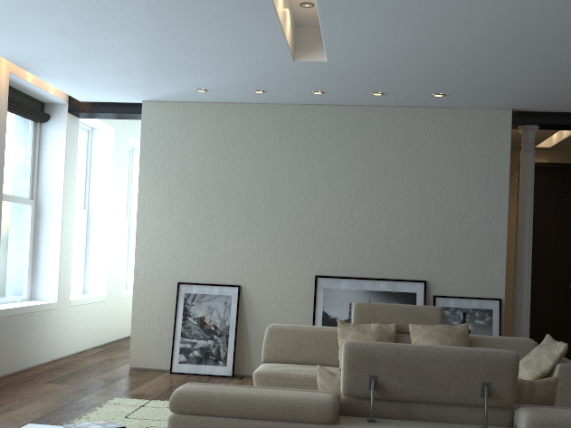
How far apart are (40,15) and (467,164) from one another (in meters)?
4.72

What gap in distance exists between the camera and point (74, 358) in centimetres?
939

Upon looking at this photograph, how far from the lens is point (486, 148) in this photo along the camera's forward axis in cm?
860

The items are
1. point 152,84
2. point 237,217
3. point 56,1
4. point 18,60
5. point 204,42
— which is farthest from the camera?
point 237,217

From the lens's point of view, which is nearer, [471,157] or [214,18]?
[214,18]

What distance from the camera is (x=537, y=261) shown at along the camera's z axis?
11.4 metres

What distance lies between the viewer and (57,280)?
9259mm

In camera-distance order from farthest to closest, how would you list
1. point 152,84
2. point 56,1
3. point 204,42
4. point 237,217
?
point 237,217, point 152,84, point 204,42, point 56,1

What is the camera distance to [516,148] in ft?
37.5

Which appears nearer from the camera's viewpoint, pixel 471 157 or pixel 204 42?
pixel 204 42

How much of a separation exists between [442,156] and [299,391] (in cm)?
536

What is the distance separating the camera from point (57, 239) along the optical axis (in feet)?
30.5

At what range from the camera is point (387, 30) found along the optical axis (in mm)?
5892

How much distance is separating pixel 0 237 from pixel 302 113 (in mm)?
3417

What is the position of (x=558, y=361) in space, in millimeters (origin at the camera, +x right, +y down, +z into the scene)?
(2137, 1155, 6315)

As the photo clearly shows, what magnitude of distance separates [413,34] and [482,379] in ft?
10.3

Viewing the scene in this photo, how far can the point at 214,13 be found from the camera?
5635 millimetres

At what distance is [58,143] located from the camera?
30.7 ft

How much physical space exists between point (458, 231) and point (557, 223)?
3.47 metres

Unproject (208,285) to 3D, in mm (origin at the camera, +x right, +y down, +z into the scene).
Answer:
(-846, 786, 8776)

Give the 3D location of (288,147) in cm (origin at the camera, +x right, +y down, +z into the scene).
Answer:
(3, -72, 880)

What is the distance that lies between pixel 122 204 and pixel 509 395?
8731 millimetres

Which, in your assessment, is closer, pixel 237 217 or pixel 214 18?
pixel 214 18
